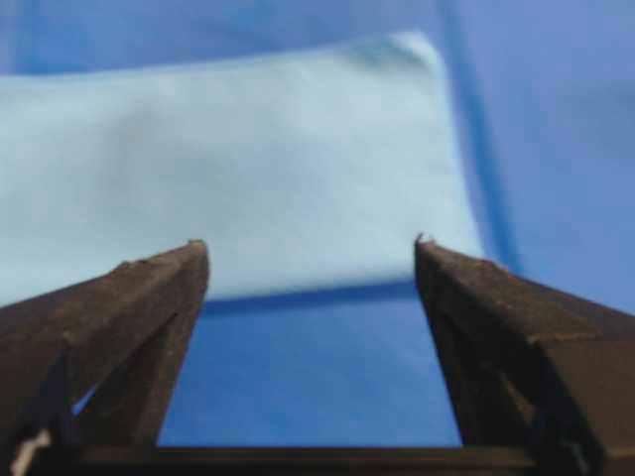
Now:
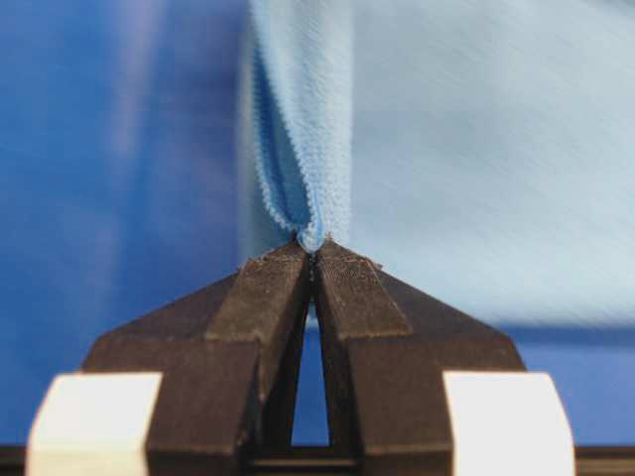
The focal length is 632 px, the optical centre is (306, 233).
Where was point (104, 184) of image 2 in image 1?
out of view
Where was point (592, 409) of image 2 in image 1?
[323, 337]
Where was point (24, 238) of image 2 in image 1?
out of view
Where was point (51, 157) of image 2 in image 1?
out of view
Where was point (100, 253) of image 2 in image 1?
out of view
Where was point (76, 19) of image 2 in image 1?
out of view
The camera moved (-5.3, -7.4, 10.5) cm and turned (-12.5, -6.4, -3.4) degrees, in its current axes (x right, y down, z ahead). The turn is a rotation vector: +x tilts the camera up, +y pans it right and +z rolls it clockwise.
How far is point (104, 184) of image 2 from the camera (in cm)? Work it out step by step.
In image 1: out of view, so can't triangulate
Estimated depth ≈ 26.2 cm
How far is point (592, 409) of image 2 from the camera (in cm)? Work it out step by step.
In image 1: (323, 337)
Lens distortion: small
With the camera's turn undone = (323, 337) rotated by (12.5, 6.4, 3.4) degrees = (392, 201)
Shift in y = 201 − 409 = -208 px
Pixels from centre = 201 − 233 = -32 px
Depth = (focal length × move down − pixels from centre × move ahead) / shift = (632 × (-7.4) − (-32) × 10.5) / (-208) = (-4676.8 − (-336)) / (-208) = -4340.8 / (-208) = 20.9 cm
